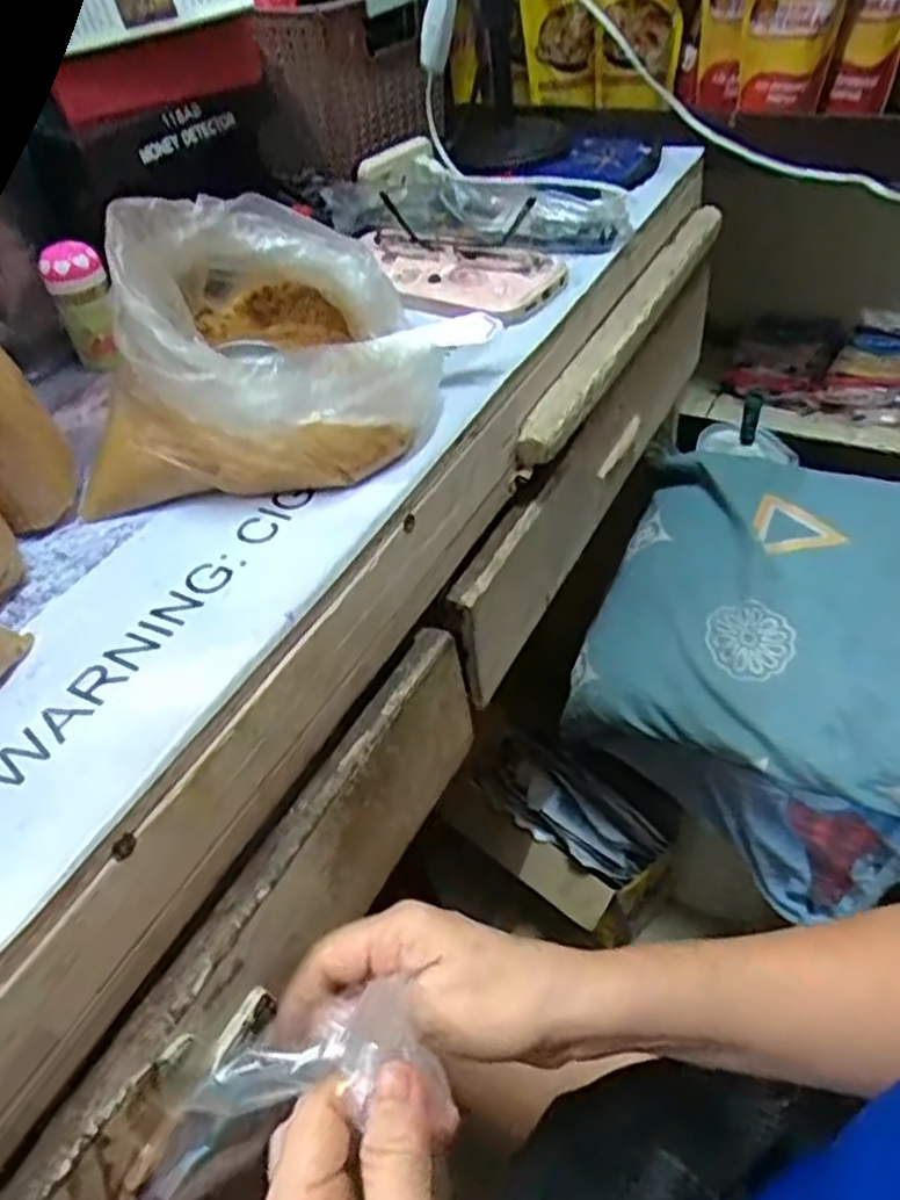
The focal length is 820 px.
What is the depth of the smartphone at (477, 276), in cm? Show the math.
Opposite edges: (360, 240), (567, 270)
True size across the line of sight ≈ 14.3 cm
Size in the image = sqrt((567 - 360)^2 + (270 - 240)^2) = 209 px
Depth = focal length * true size / size in the image = 820 * 14.3 / 209 = 56.1 cm
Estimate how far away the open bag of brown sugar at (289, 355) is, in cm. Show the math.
Opposite edges: (114, 329), (495, 329)
True size across the line of sight ≈ 19.3 cm
Size in the image = 495 - 114 = 381 px
Depth = focal length * true size / size in the image = 820 * 19.3 / 381 = 41.5 cm
